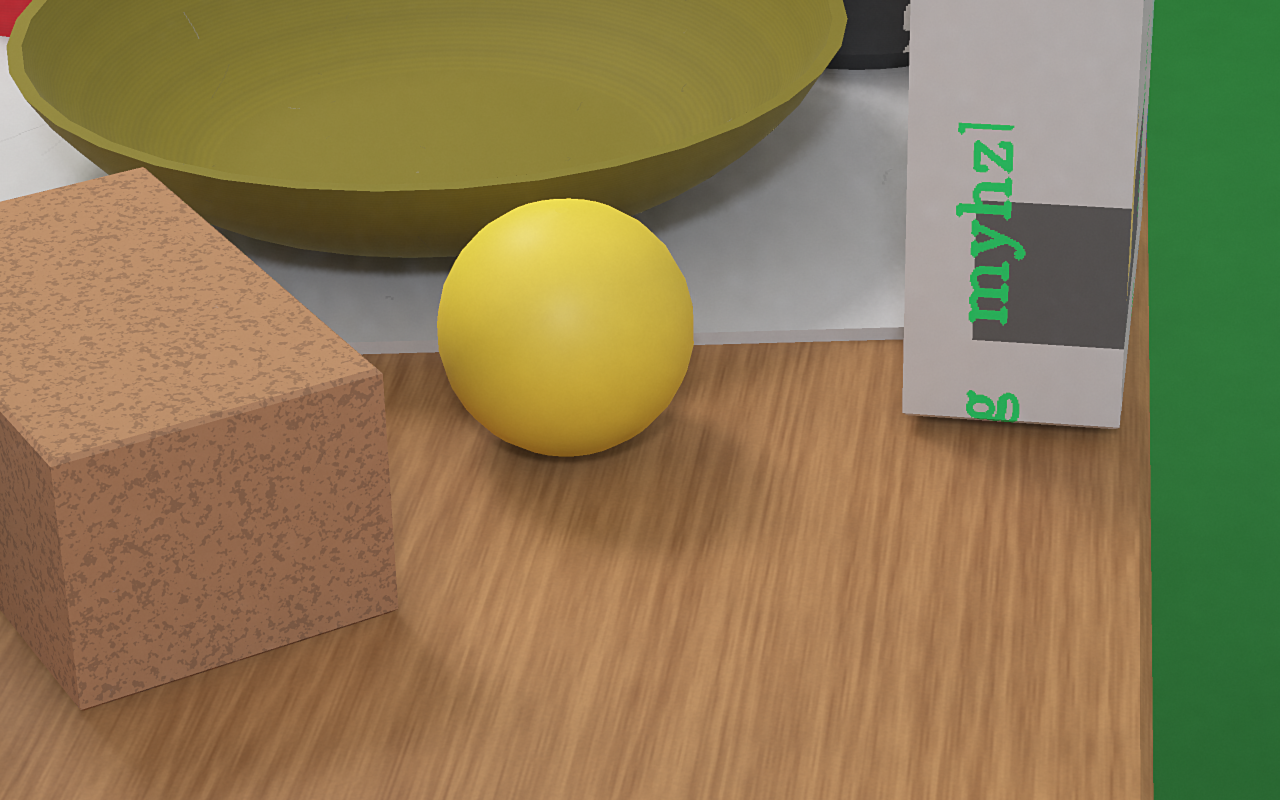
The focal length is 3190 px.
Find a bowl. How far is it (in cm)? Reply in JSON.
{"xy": [416, 104], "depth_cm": 68.0}
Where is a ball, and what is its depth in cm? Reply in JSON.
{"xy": [565, 327], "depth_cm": 52.8}
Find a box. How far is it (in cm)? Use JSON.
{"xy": [175, 447], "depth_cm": 47.7}
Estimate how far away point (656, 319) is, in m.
0.535
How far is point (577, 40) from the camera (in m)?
0.697
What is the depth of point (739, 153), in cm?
60.8
